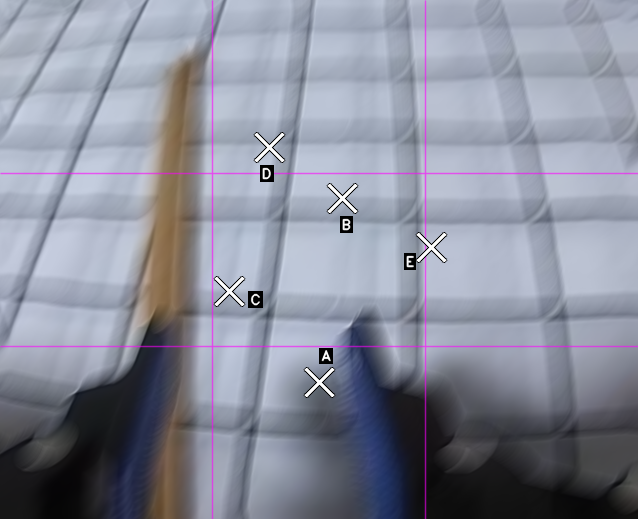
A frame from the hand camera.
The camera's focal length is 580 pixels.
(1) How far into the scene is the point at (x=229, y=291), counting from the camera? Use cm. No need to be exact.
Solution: Maybe 19 cm.
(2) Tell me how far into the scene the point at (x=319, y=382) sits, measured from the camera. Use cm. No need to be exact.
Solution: 17 cm from the camera.
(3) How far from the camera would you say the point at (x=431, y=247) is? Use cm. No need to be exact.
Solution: It's about 20 cm away.
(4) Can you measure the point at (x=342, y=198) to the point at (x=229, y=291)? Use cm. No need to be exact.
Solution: Close to 5 cm.
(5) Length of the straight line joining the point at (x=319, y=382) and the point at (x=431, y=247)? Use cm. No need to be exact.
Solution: 6 cm or so.
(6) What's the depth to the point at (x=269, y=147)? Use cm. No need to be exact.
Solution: The point at (x=269, y=147) sits about 23 cm away.
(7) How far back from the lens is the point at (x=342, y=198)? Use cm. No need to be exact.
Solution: Roughly 21 cm from the viewpoint.
